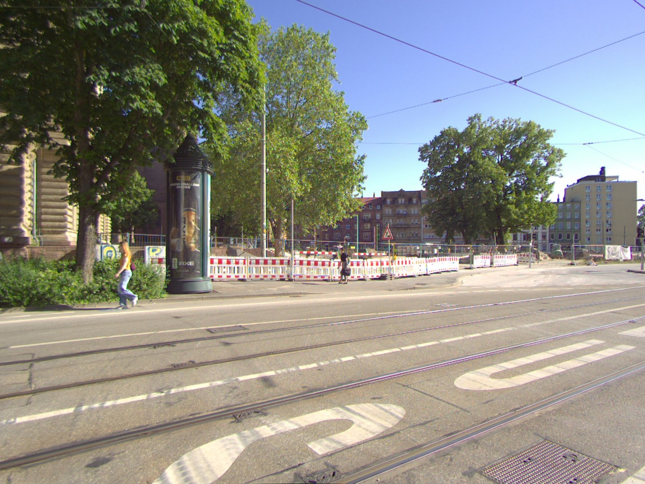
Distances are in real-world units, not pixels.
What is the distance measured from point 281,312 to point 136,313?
10.8 feet

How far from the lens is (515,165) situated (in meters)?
58.9

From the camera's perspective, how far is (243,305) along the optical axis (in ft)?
33.4

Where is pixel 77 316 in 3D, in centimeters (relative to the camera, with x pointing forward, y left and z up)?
(838, 533, -155)

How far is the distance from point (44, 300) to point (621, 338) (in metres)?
12.6

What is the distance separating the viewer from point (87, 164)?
11361mm

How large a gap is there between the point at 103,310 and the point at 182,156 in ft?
18.6

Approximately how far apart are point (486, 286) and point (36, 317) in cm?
1469

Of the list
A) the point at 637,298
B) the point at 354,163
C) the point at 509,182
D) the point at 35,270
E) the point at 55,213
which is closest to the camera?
the point at 35,270

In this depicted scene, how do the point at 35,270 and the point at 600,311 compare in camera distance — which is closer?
the point at 600,311

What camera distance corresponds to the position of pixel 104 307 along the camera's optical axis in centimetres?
978

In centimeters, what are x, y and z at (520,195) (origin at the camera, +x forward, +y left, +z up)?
(5791, -2813, 631)

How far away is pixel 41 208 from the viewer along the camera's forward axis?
22.5 m

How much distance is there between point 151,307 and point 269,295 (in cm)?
387

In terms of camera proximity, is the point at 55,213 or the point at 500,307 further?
the point at 55,213

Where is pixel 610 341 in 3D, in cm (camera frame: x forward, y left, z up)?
(645, -451, -151)

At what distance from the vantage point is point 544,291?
542 inches

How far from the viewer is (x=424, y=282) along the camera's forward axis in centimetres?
1679

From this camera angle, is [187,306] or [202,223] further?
[202,223]

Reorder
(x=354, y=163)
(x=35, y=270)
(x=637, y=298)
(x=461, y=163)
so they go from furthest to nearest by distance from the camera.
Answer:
1. (x=461, y=163)
2. (x=354, y=163)
3. (x=637, y=298)
4. (x=35, y=270)

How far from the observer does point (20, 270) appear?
9.98 metres

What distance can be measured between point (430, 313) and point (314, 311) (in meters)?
2.62

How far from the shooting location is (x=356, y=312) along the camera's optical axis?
8.97 metres
